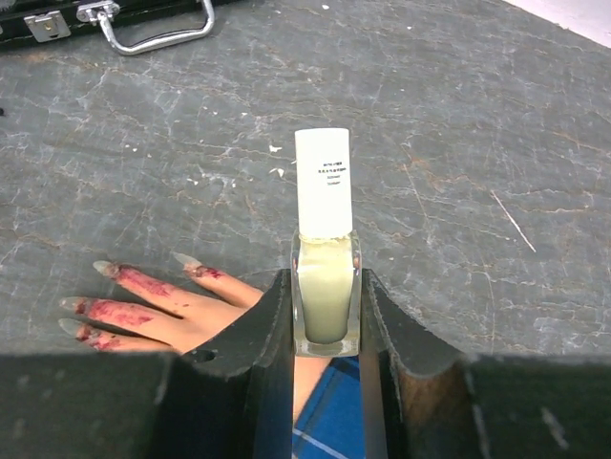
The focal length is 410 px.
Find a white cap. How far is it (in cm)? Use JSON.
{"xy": [323, 143], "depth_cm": 11.4}
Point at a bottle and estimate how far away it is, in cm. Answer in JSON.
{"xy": [326, 251], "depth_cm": 11.9}
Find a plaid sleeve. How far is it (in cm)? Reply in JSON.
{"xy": [328, 427], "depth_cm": 24.2}
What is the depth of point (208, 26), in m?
0.40
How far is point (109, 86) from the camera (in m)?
0.37
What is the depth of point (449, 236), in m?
0.37
